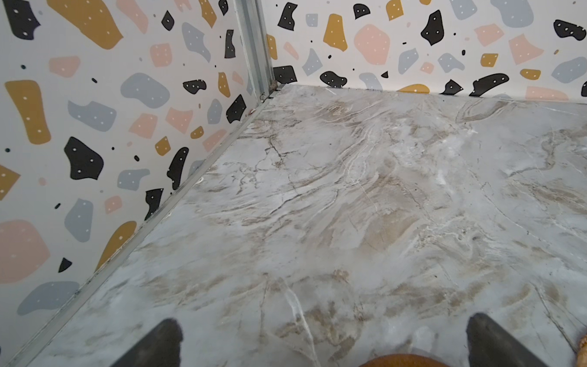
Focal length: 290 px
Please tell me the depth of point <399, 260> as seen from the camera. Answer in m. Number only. 0.227
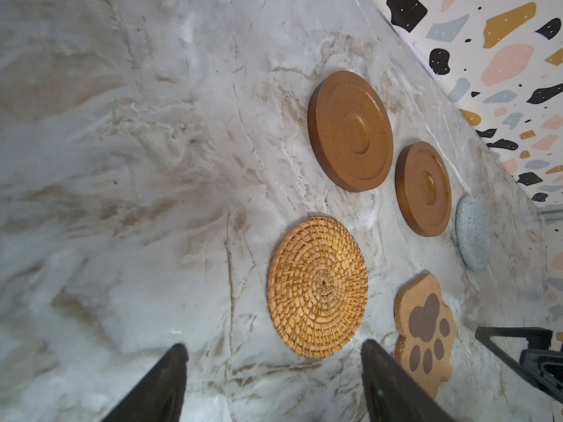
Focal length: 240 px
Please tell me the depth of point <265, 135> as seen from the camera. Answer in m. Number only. 0.187
